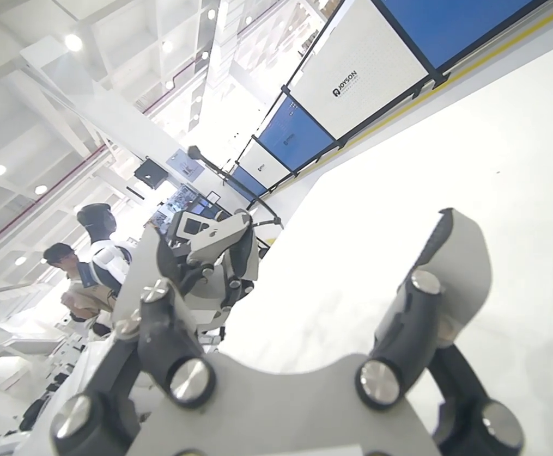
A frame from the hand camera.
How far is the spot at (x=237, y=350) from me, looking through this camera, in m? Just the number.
0.482
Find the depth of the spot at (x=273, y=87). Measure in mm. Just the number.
5727
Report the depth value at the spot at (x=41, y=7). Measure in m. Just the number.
3.411
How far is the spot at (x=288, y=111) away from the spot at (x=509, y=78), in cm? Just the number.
299.4
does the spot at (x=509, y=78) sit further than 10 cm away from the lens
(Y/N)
Y.
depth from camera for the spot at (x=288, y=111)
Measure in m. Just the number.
3.016
